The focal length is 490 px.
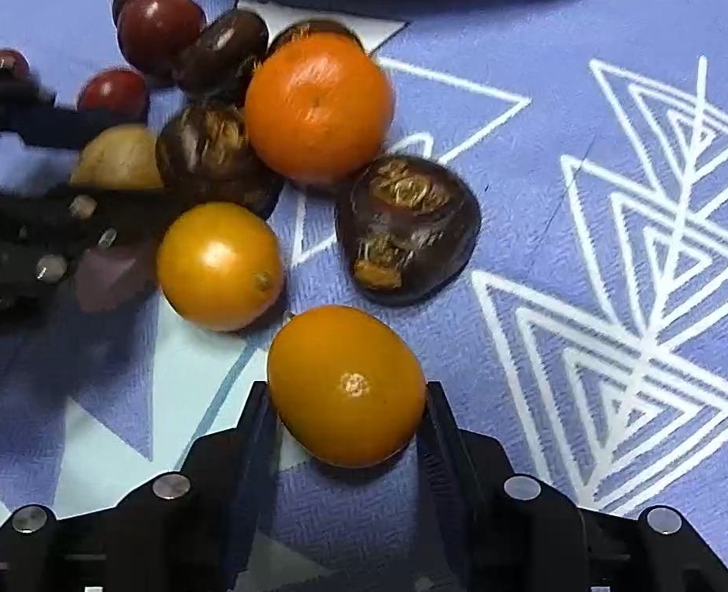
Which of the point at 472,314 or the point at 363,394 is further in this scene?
the point at 472,314

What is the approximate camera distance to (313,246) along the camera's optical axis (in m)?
0.155

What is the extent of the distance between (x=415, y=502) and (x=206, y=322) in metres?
0.077

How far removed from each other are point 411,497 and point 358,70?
12.0 centimetres

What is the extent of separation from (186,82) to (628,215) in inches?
6.43

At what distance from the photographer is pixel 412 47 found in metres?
0.174

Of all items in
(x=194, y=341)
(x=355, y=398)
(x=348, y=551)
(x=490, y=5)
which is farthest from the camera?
(x=490, y=5)

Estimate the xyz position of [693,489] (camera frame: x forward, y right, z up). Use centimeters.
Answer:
(11.2, 9.8, -5.9)

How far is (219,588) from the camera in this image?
6.4 cm

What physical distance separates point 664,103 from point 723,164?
33mm

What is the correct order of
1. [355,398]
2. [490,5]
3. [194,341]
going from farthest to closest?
[490,5], [194,341], [355,398]

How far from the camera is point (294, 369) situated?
106mm

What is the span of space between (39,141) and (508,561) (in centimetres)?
18.7

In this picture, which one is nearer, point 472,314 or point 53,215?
point 53,215

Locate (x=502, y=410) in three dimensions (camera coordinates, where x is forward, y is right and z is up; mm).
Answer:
(131, 39, -32)

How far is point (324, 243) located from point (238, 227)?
33 millimetres

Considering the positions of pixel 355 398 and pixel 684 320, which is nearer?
pixel 355 398

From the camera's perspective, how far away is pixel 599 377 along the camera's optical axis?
128 millimetres

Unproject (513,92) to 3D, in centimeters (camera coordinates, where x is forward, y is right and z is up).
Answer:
(16.1, 5.5, 7.4)

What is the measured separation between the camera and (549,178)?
5.87 inches

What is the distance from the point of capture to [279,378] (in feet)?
0.356

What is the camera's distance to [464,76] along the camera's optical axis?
0.167 m

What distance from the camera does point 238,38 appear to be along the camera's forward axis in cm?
15.3
